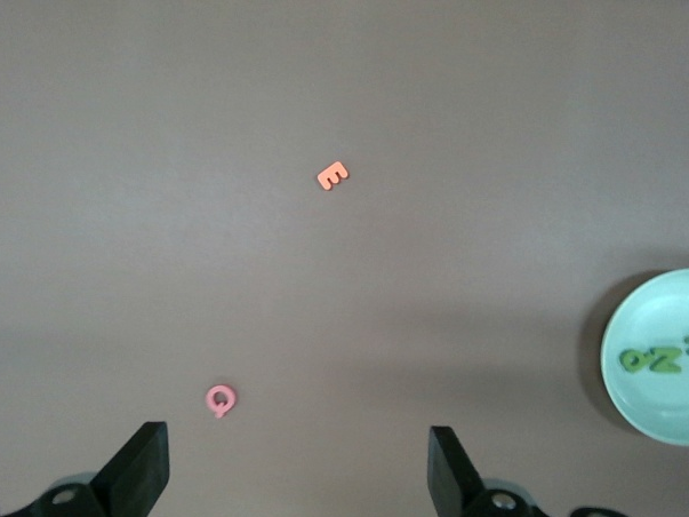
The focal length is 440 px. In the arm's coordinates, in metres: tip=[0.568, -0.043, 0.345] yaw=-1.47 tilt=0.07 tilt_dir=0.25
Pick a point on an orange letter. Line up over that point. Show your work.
Orange letter: pixel (331, 176)
Where the gripper would land: (322, 327)
Error right in the image ≈ 0.015 m
Error up in the image ≈ 0.173 m
Image right, in the arm's axes = (cos(yaw), sin(yaw)) = (cos(-1.47), sin(-1.47)) = (0.101, -0.995)
Image up, in the arm's axes = (-sin(yaw), cos(yaw)) = (0.995, 0.101)
Move = error right × image right + error up × image up = 0.015 × (0.101, -0.995) + 0.173 × (0.995, 0.101) = (0.174, 0.003) m
Goal = tip + move = (0.568, -0.043) + (0.174, 0.003) = (0.742, -0.040) m
Distance to move = √(0.174² + 0.003²) = 0.174 m
Lined up to begin with (within 0.02 m)? 0.174 ≥ 0.02, so no
